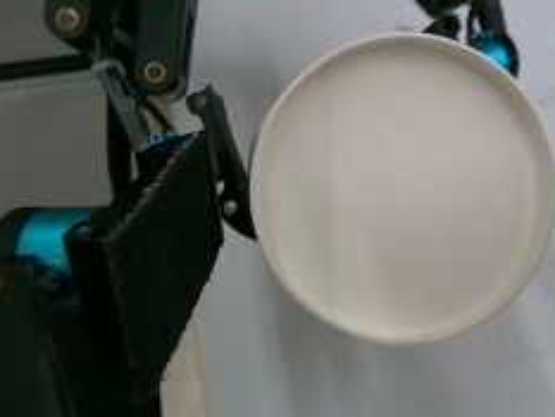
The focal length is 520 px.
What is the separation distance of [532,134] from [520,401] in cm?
11.5

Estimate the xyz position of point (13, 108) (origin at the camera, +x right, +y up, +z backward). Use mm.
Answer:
(-618, 240, -1341)

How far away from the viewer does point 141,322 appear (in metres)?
0.07

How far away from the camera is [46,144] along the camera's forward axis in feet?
4.08

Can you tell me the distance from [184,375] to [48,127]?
121.5 centimetres

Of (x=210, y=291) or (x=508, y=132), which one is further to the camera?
(x=210, y=291)

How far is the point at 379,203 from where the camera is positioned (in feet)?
0.32

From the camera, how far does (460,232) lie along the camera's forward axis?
3.75 inches

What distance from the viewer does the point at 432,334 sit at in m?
0.10

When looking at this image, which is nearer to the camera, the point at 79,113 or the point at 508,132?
the point at 508,132

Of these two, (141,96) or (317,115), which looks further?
(141,96)

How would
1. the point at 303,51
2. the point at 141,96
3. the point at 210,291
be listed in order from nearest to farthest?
1. the point at 141,96
2. the point at 210,291
3. the point at 303,51

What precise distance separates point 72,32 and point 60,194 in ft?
3.55

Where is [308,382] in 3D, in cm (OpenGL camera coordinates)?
(1.1, -6.0, -18.3)

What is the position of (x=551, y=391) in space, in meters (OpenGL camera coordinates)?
(0.093, -0.063, -0.166)

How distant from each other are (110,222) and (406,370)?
0.14 metres

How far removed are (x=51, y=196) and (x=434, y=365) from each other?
108.7cm

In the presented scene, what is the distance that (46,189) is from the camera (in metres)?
1.15

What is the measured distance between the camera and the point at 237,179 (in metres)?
0.13

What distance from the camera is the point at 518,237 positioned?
9.2 centimetres

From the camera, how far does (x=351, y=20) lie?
32.9 cm

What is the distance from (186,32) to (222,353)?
0.378 ft

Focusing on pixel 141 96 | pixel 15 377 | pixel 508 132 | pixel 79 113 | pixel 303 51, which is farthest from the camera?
pixel 79 113
